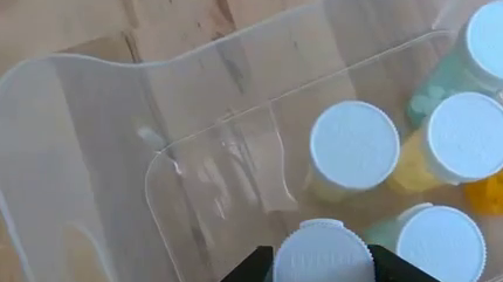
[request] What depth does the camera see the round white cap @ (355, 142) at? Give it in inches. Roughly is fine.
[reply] 4 in
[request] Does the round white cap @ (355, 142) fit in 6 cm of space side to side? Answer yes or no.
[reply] yes
